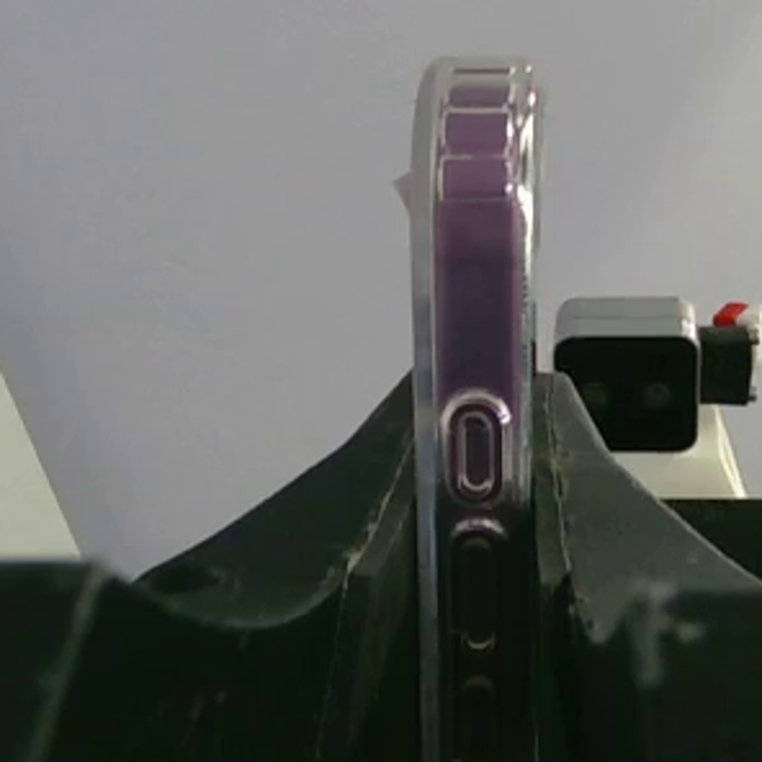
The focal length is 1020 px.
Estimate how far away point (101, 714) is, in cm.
3.7
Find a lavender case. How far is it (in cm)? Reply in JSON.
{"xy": [477, 106], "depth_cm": 10.2}
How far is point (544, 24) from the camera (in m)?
0.872
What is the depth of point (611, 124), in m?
0.878
